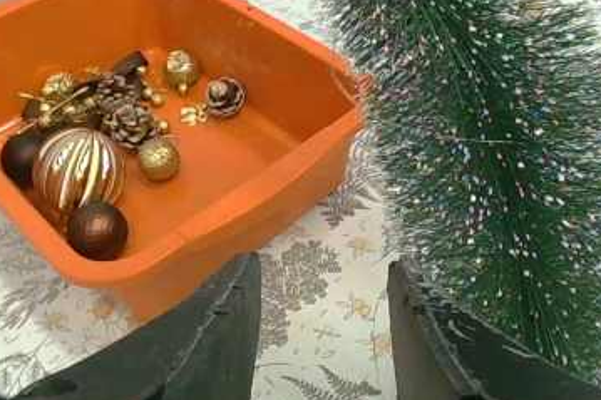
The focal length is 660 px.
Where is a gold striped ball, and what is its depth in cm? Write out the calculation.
Pixel: (81, 163)
Edge pixels: (34, 181), (123, 157)
Size in pixels = √((123 - 34)² + (181 - 157)²) = 92 px
Actual size ≈ 7.4 cm
Distance from the camera = focal length · actual size / size in pixels = 660 · 7.4 / 92 = 53.1 cm
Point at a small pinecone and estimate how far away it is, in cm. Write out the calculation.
Pixel: (133, 126)
Edge pixels: (115, 110), (145, 140)
Size in pixels = √((145 - 115)² + (140 - 110)²) = 42 px
Actual size ≈ 4.0 cm
Distance from the camera = focal length · actual size / size in pixels = 660 · 4.0 / 42 = 62.9 cm
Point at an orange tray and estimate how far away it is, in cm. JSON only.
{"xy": [124, 17], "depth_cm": 71.2}
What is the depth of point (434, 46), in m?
0.20
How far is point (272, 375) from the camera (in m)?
0.47
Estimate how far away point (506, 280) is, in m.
0.24
